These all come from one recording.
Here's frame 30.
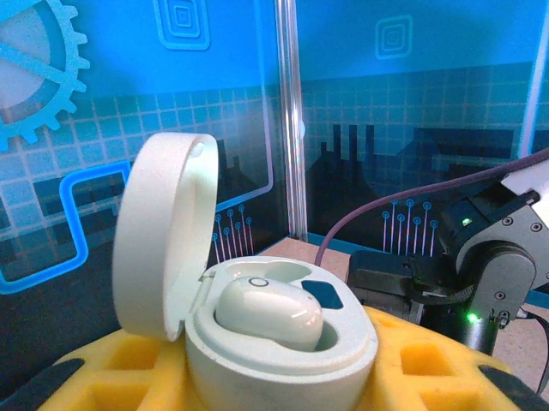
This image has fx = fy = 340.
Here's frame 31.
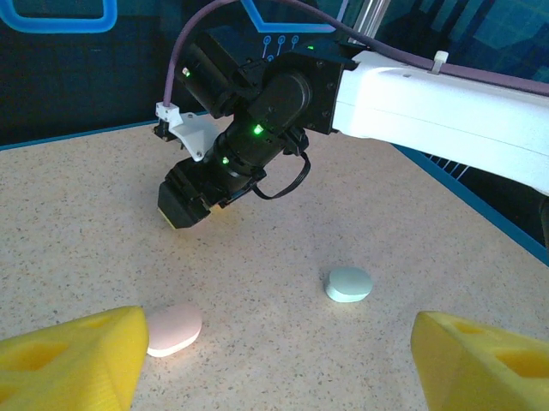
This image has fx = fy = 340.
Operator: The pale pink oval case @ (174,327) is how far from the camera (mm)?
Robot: roughly 322 millimeters
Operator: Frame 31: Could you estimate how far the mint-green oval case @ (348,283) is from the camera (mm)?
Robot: roughly 414 millimeters
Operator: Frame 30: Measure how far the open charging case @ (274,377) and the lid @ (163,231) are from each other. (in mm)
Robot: roughly 33 millimeters
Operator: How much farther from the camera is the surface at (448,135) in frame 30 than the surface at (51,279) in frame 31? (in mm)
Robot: 301 millimeters
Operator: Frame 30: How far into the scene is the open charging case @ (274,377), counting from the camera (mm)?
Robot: roughly 59 millimeters
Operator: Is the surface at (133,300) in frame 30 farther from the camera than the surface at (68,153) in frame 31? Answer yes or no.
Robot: no
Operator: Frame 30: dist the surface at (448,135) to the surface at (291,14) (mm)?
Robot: roughly 452 millimeters
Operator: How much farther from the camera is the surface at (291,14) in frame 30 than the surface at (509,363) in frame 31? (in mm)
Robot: 712 millimeters
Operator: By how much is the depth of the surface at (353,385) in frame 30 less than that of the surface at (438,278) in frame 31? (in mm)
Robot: 425 millimeters
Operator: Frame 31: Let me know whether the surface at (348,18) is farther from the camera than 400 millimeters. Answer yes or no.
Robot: yes
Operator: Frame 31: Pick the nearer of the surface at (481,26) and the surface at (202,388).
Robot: the surface at (202,388)
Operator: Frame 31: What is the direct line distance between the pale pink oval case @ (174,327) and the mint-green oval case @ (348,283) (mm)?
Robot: roughly 211 millimeters
